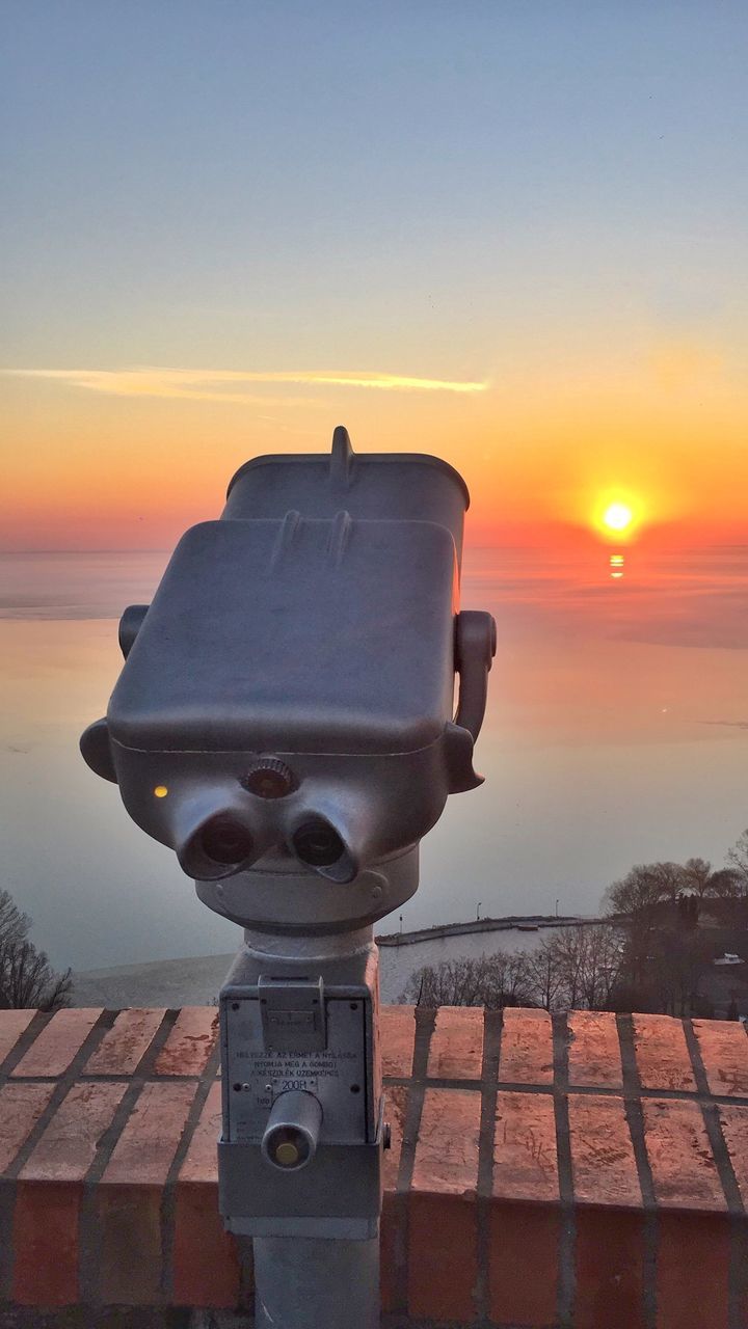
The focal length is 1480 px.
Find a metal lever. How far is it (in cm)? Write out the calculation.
Location: (474, 666)
Endpoints: (473, 736), (476, 608)
Apparent size = √((476 - 473)² + (736 - 608)²) = 128 px
Actual size ≈ 12.0 cm
Depth = focal length × actual size / apparent size = 1480 × 12.0 / 128 = 138.8 cm
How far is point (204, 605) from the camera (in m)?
1.31
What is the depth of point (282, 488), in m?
1.48
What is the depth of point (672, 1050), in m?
1.83
